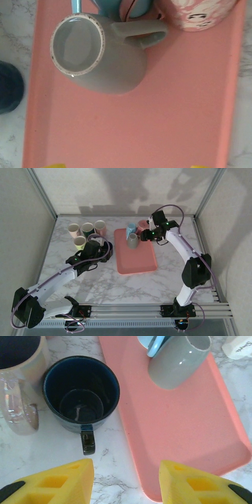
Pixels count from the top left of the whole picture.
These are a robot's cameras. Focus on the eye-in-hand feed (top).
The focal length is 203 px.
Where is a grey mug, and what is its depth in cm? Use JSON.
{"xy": [99, 56], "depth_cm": 16.1}
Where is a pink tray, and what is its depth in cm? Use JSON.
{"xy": [132, 141], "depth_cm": 25.8}
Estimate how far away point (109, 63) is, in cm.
17.2
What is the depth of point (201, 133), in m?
0.234
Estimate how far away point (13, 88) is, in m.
0.286
